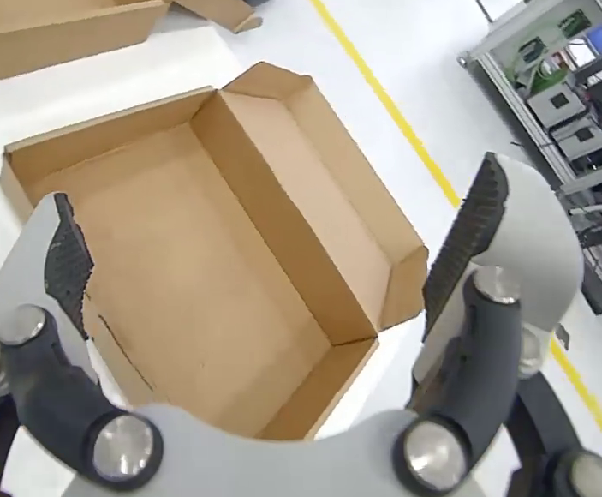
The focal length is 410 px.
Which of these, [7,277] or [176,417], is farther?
[7,277]

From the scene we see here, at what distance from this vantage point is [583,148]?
9.110 ft

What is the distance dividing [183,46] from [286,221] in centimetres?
27.0

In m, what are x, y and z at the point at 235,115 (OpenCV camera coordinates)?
(-0.076, -0.139, 0.421)

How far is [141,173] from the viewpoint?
0.412 meters

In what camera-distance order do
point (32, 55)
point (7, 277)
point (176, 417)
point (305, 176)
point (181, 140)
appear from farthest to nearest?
point (305, 176) → point (181, 140) → point (32, 55) → point (7, 277) → point (176, 417)

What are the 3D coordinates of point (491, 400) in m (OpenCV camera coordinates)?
(0.031, 0.025, 0.073)

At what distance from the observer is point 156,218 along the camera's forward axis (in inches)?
16.08

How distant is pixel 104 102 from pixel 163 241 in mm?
162

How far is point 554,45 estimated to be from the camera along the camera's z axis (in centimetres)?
252.9

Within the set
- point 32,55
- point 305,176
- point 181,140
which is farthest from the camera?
point 305,176

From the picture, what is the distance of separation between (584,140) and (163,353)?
322.3 cm

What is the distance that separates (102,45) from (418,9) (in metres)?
2.739

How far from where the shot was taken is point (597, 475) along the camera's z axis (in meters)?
0.073

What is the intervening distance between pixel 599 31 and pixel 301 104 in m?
2.955

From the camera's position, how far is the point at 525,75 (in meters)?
2.731

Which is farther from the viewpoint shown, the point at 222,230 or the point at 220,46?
the point at 220,46

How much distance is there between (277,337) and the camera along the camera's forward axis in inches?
17.79

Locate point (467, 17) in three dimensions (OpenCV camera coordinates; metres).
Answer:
(1.306, -1.794, 3.009)

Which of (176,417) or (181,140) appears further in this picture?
(181,140)

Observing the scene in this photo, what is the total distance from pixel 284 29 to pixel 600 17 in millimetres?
2050

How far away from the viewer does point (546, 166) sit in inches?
118.33

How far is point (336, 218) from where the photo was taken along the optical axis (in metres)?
0.544
